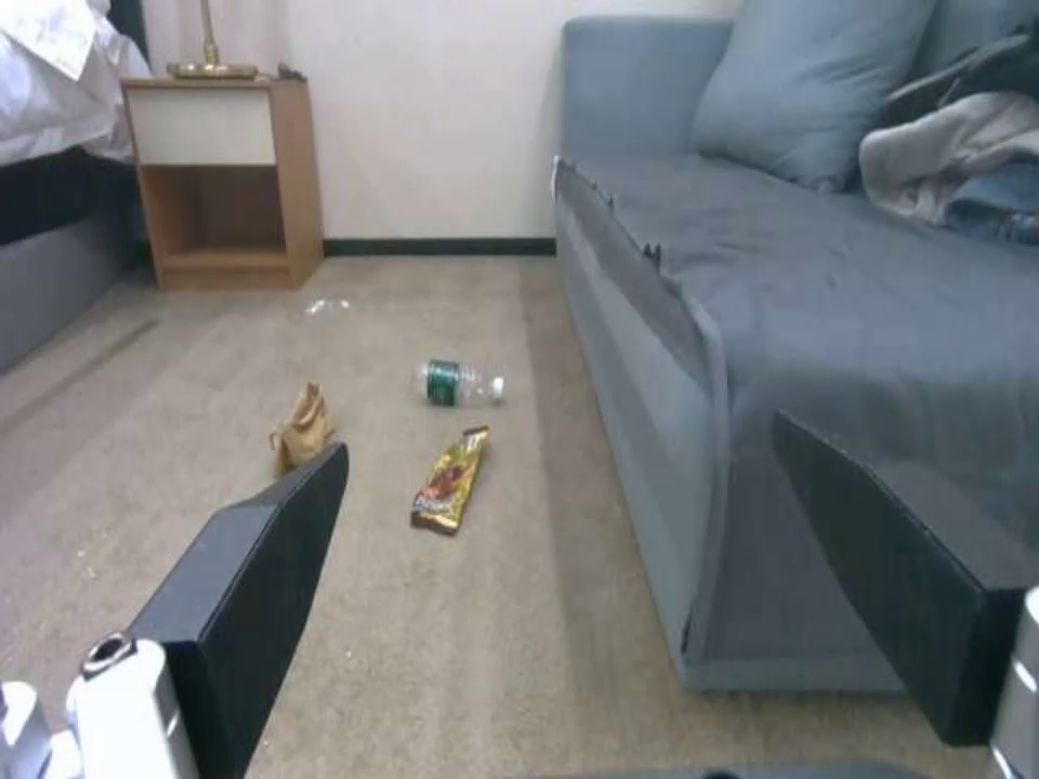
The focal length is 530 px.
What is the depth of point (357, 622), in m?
0.626
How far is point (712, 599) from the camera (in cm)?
43.1
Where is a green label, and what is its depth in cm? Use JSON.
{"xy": [445, 374], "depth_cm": 102.4}
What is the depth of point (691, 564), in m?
0.460
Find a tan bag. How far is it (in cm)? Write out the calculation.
Position in the image: (304, 434)
Opposite edges: (277, 470), (325, 401)
Apparent size = √((325 - 277)² + (470 - 401)²) = 84 px
Physical size ≈ 15.1 cm
Depth = focal length × physical size / apparent size = 530 × 15.1 / 84 = 95.3 cm
